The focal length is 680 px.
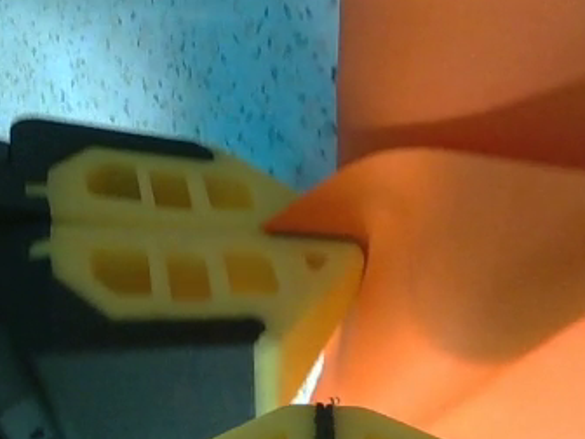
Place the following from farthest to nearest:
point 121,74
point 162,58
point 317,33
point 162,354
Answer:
point 121,74 → point 162,58 → point 317,33 → point 162,354

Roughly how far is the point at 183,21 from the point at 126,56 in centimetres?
3.5

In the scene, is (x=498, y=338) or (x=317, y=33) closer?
(x=498, y=338)

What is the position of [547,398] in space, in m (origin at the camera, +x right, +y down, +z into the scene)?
(0.045, 0.031, 0.119)

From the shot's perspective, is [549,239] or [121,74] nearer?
[549,239]

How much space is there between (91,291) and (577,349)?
80 mm

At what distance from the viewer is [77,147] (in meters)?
0.129

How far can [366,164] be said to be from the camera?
4.95 inches

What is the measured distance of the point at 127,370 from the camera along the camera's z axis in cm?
10.4

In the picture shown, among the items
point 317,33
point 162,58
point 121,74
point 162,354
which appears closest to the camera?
point 162,354

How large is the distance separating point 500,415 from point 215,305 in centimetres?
5.8

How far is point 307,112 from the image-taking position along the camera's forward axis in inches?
6.05

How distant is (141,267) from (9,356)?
0.024 meters

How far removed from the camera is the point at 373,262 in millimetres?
139

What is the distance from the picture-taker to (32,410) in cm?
11.3

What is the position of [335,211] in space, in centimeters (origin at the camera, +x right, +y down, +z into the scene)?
(0.8, -0.2, 13.4)

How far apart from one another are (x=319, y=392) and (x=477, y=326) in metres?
0.058

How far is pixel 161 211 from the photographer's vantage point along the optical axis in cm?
12.5

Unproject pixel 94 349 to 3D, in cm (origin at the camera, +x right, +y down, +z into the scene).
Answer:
(-2.8, 1.8, 9.9)

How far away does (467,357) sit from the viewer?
0.407ft

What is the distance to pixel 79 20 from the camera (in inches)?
9.24

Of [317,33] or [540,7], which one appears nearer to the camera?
[540,7]
